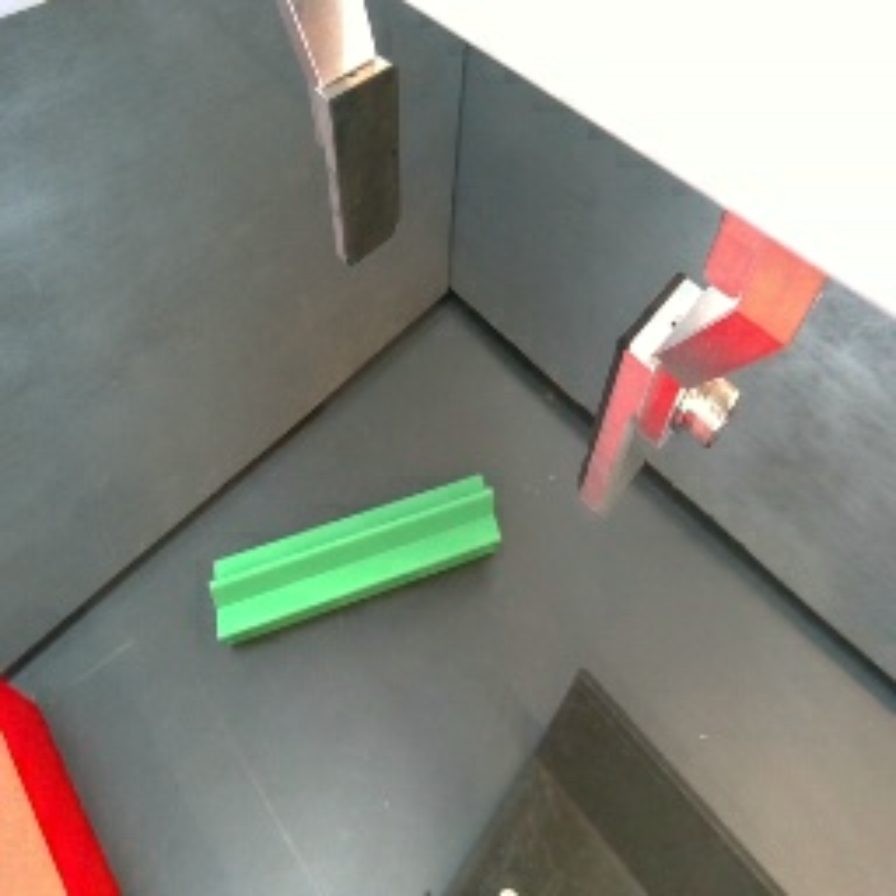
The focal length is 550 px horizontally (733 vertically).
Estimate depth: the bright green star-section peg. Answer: 289 mm
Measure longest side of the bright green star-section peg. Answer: 150 mm
